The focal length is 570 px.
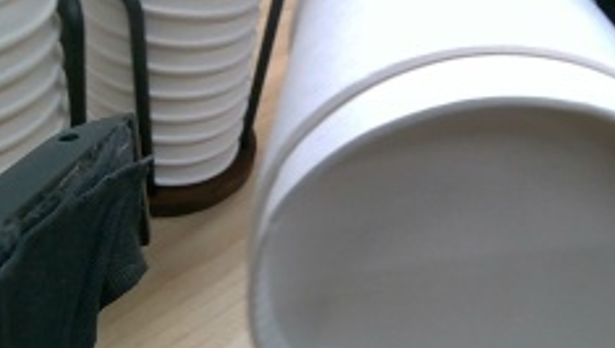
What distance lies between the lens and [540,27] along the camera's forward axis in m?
0.06

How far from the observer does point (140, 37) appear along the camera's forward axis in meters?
0.24

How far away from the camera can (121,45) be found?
0.813 ft

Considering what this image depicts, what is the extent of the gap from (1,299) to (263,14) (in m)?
0.44

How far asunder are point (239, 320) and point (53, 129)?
0.12m

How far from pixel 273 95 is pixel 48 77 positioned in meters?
0.21

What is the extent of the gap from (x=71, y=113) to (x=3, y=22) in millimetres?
58

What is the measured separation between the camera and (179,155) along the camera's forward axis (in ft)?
0.96

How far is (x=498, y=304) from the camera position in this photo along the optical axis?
6.6 centimetres

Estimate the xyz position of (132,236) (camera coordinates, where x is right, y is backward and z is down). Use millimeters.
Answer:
(-32, -109, 11)

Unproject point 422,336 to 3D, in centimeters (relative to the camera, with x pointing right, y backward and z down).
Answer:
(1.4, -6.9, 1.9)

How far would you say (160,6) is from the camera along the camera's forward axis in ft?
0.77

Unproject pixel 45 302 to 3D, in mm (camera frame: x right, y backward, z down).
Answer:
(-37, -86, 18)

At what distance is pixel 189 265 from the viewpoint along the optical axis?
289 millimetres

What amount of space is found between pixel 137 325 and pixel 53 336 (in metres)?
0.18

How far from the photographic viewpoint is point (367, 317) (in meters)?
0.07

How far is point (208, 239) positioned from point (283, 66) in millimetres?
180

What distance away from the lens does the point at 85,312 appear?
9.7 cm
